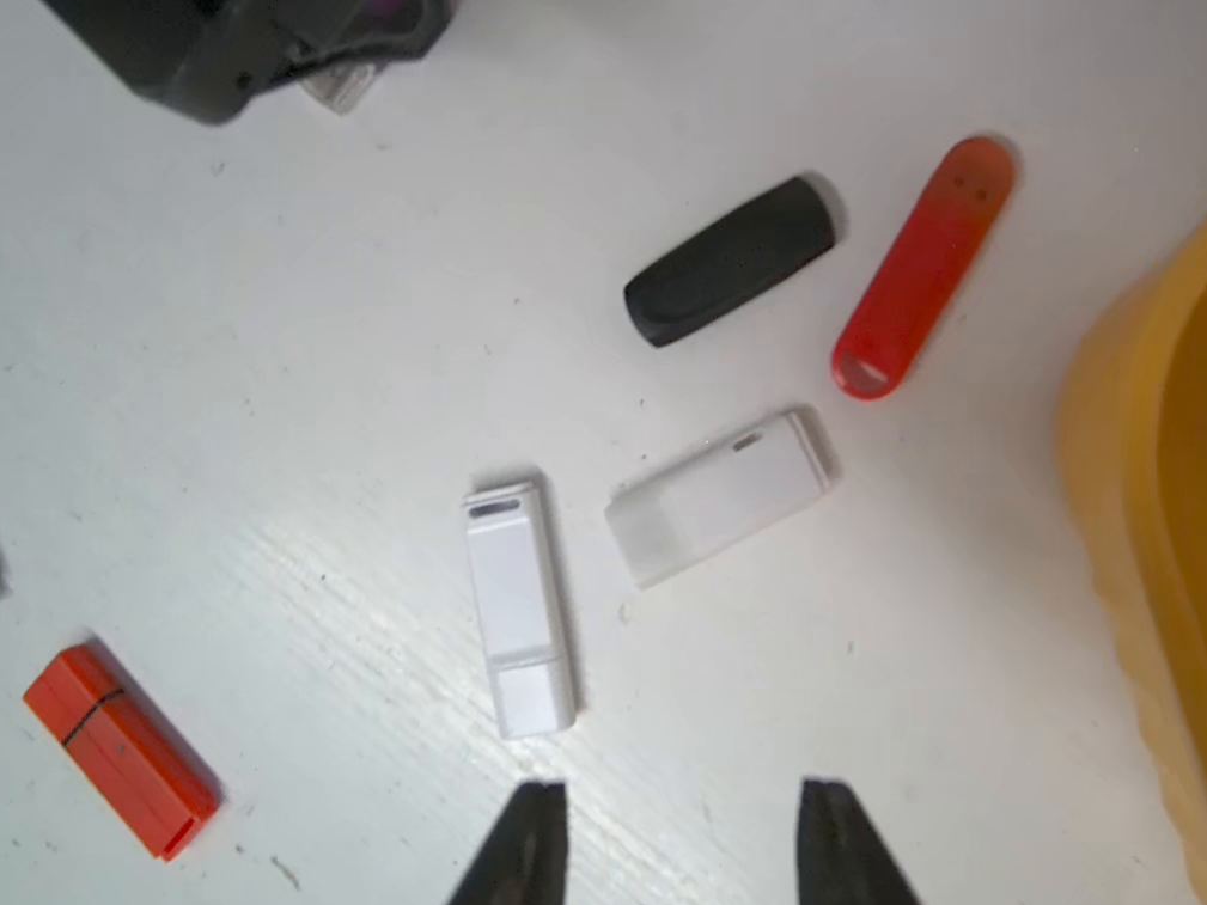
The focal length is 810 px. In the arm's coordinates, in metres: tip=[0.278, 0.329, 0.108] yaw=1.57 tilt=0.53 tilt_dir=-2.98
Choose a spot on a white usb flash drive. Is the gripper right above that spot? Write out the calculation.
White usb flash drive: pixel (512, 574)
Spot straight below the gripper: (701, 624)
Error right in the image: about -0.045 m
Error up in the image: about 0.010 m
Image right, in the arm's axes = (cos(yaw), sin(yaw)) = (cos(1.57), sin(1.57)) = (0.001, 1.000)
Image up, in the arm's axes = (-sin(yaw), cos(yaw)) = (-1.000, 0.001)
Move = error right * image right + error up * image up = -0.045 * (0.001, 1.000) + 0.010 * (-1.000, 0.001) = (-0.010, -0.045) m
Goal = tip + move = (0.278, 0.329) + (-0.010, -0.045) = (0.268, 0.284) m
Length of the move = sqrt((-0.010)^2 + (-0.045)^2) = 0.046 m
Lined up (within 0.02 m)? 0.046 >= 0.02, so no
